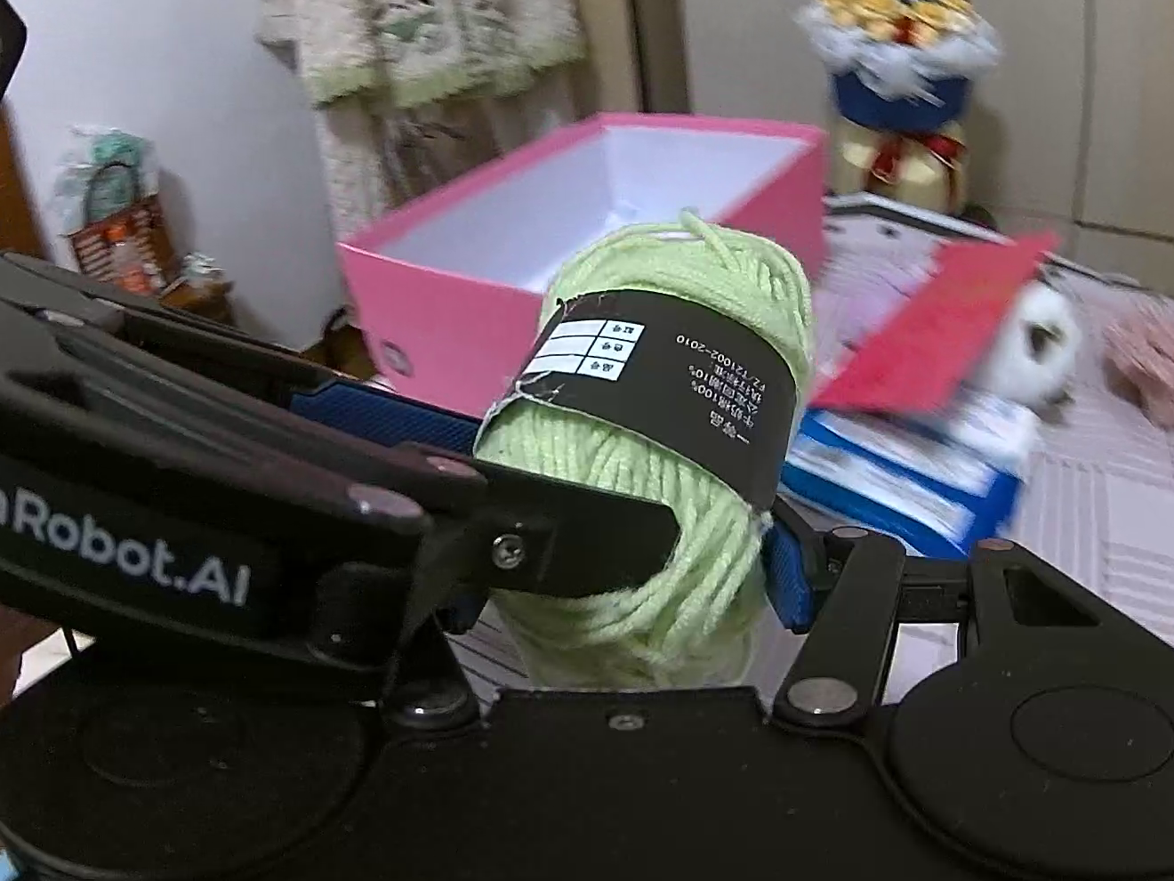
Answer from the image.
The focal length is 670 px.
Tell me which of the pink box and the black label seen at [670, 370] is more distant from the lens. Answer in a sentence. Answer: Measured from the camera, the farther of the pink box and the black label seen at [670, 370] is the pink box.
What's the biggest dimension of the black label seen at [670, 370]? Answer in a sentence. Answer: Judging from the image, the black label seen at [670, 370] is about 5.5 cm long.
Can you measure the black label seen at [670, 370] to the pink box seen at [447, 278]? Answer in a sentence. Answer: Measured in 3D, the distance from the black label seen at [670, 370] to the pink box seen at [447, 278] is 22.2 cm.
